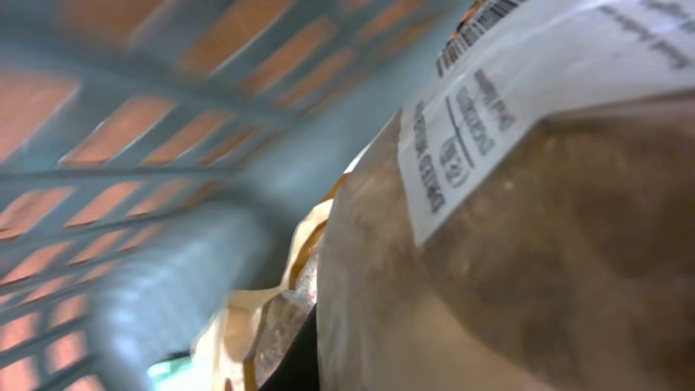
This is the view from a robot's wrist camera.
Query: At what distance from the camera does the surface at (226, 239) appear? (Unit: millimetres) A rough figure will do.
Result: 183 mm.
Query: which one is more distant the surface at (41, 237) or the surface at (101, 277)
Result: The surface at (101, 277).
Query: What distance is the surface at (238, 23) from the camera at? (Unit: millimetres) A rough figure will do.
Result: 73 mm.
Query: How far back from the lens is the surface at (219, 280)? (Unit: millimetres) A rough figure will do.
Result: 188 mm.
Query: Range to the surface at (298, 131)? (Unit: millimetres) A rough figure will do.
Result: 153 mm.
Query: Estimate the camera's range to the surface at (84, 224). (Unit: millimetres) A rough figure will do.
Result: 115 mm.
